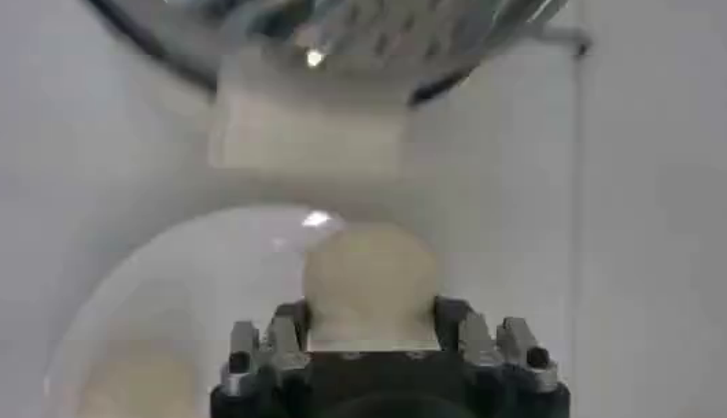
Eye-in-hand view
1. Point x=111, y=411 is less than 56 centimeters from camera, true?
Yes.
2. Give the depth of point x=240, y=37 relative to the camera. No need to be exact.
Approximately 16 centimeters.
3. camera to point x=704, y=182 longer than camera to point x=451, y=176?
Yes.
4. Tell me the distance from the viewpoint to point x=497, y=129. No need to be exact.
Approximately 45 centimeters.
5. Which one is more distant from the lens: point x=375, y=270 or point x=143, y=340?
Point x=143, y=340.
